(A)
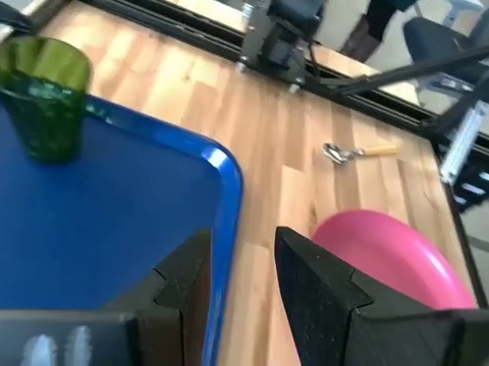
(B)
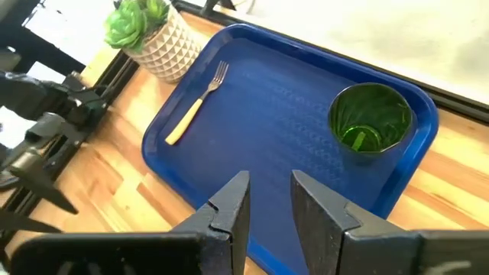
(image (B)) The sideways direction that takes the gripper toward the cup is right.
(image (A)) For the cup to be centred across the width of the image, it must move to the right.
